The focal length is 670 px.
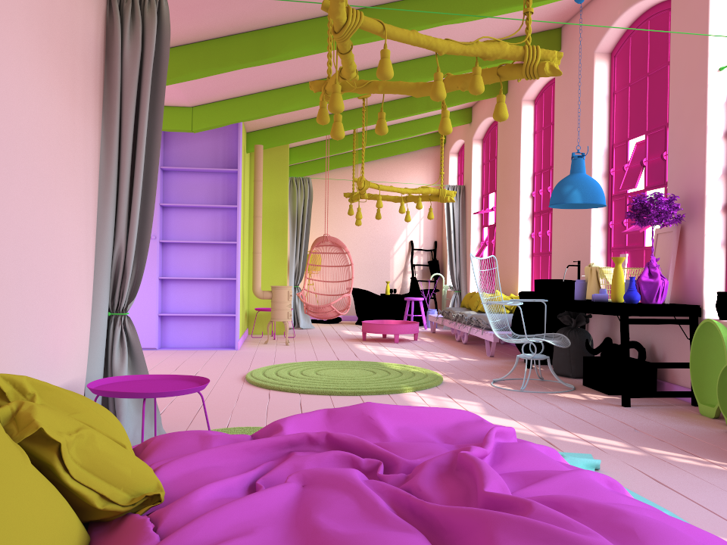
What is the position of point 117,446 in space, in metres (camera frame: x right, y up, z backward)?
(-0.72, -0.51, -1.95)

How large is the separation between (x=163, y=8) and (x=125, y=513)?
3.37 m

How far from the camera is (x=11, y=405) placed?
1758 millimetres

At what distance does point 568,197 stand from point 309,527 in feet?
16.6

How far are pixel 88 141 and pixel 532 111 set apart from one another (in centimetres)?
735

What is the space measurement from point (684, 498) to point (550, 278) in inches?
244

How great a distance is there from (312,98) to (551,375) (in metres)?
4.19

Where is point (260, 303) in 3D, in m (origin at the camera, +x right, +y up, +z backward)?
(-1.68, -0.50, -10.91)

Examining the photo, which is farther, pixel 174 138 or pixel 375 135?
pixel 375 135

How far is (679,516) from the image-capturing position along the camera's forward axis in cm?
288

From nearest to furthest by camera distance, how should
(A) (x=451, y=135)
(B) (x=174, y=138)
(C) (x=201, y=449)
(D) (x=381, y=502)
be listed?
(D) (x=381, y=502), (C) (x=201, y=449), (B) (x=174, y=138), (A) (x=451, y=135)

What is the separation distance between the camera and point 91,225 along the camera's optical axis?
3933 millimetres

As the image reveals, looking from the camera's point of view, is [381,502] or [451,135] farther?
[451,135]

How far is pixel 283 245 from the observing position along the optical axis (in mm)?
10945

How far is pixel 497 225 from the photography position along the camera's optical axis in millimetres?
10786

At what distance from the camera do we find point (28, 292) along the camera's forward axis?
118 inches

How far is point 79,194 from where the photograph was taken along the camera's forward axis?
146 inches

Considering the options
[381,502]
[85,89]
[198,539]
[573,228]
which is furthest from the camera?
[573,228]

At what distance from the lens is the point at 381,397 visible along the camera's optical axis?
5.54 m

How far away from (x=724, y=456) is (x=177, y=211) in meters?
6.98

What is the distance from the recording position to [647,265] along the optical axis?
5.60 m

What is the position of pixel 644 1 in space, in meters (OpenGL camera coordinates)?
(2.72, 2.61, -6.49)

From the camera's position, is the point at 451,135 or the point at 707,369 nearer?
the point at 707,369
